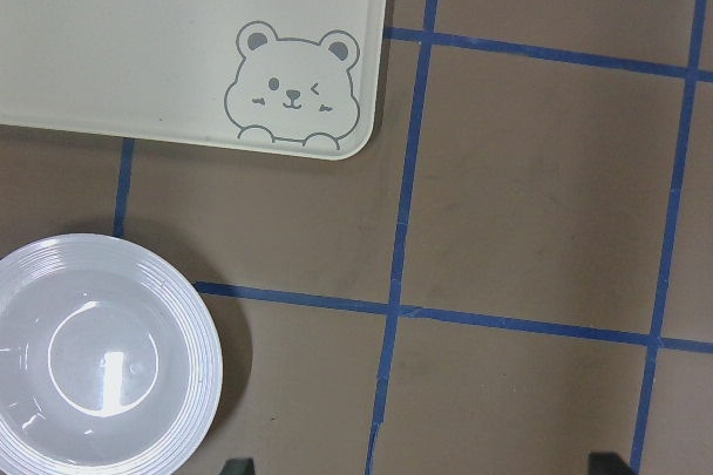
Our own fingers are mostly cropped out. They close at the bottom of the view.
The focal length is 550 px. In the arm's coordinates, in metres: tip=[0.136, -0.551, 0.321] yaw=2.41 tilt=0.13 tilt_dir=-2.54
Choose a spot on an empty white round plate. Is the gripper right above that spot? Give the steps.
Empty white round plate: at (103, 364)
Going straight down, the gripper lands at: (382, 340)
Error right in the picture: about -0.244 m
Error up in the picture: about -0.014 m
Picture right, in the arm's axes = (cos(yaw), sin(yaw)) = (cos(2.41), sin(2.41)) = (-0.744, 0.668)
Picture up, in the arm's axes = (-sin(yaw), cos(yaw)) = (-0.668, -0.744)
Move = error right * picture right + error up * picture up = -0.244 * (-0.744, 0.668) + (-0.014) * (-0.668, -0.744) = (0.191, -0.153) m
Target = tip + move = (0.136, -0.551) + (0.191, -0.153) = (0.327, -0.704) m
Distance to move = sqrt(0.191^2 + (-0.153)^2) = 0.245 m
Lined up (within 0.02 m)? 0.245 >= 0.02, so no
